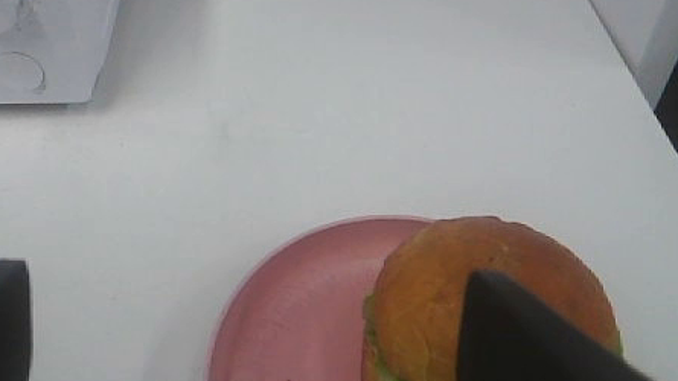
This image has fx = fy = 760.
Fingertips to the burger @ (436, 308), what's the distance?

0.178 m

